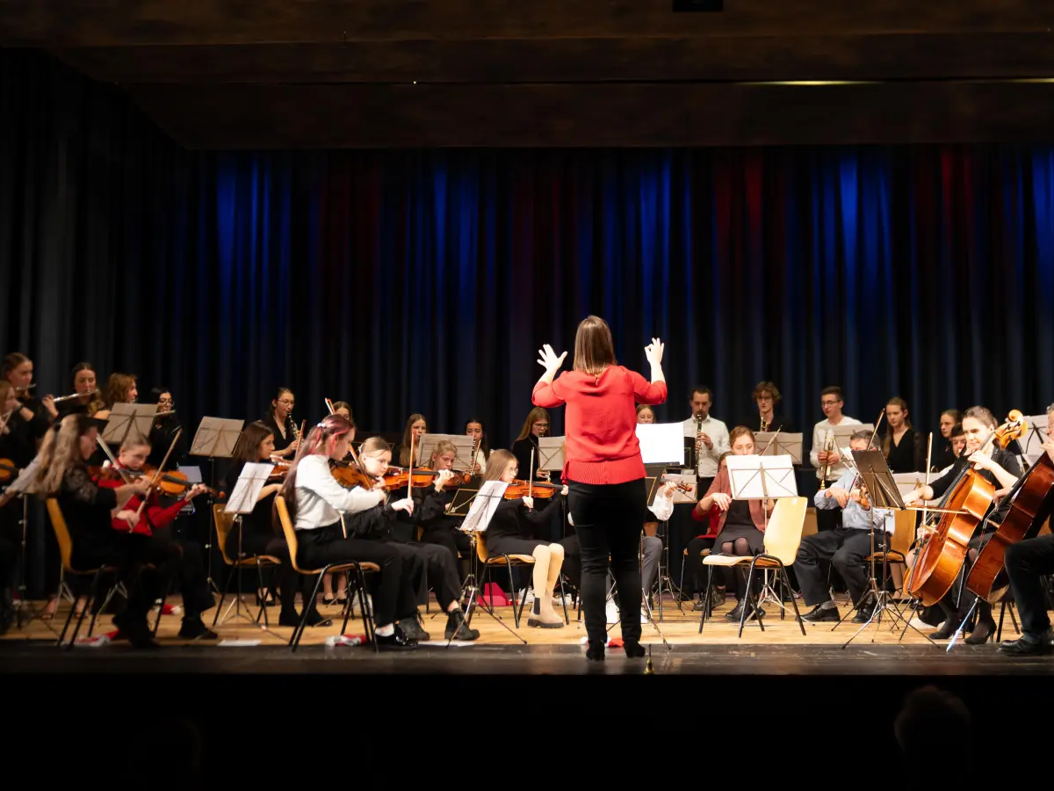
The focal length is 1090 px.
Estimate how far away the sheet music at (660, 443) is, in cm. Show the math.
Edge pixels: (636, 437), (684, 437)
Physical span ~ 28.1 cm
Span in pixels = 684 - 636 = 48 px
Distance = focal length * physical span / span in pixels = 1090 * 28.1 / 48 = 638.1 cm
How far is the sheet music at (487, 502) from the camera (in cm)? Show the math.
Edge pixels: (497, 480), (471, 532)
Physical span ~ 31.2 cm
Span in pixels = sqrt((497 - 471)**2 + (532 - 480)**2) = 58 px
Distance = focal length * physical span / span in pixels = 1090 * 31.2 / 58 = 586.3 cm
